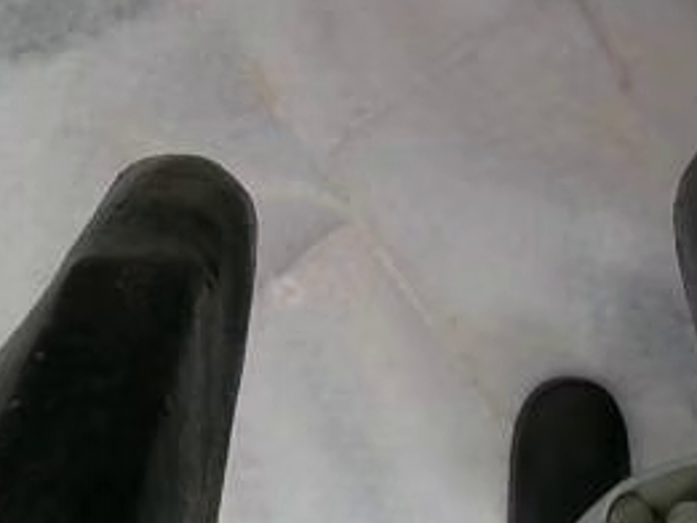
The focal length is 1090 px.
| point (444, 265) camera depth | 0.649 m |
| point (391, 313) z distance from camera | 0.652 m |
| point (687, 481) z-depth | 0.330 m |
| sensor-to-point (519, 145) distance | 0.644 m |
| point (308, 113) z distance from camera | 0.652 m |
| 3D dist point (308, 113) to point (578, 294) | 0.193 m |
